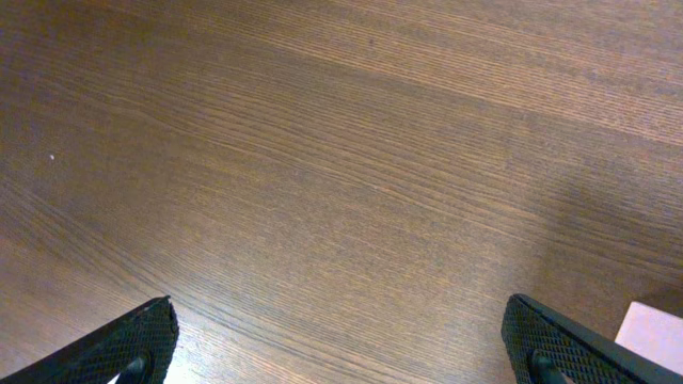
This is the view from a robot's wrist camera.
Find the distance between point (583, 342) and point (212, 187). Give it in m.
=> 0.328 metres
Estimate the distance that separates point (339, 233) and point (564, 110). Give it in m.
=> 0.215 metres
From the camera's point of view, is point (583, 342) more than 0.16 metres away? Answer yes or no.
=> no
What's the distance to point (564, 110) from the camera position, in m?
=> 0.284 metres
distance camera point (551, 267)
Give it in m.
=> 0.278 metres
Depth of point (554, 256) from the viewer, in m?
=> 0.278 metres
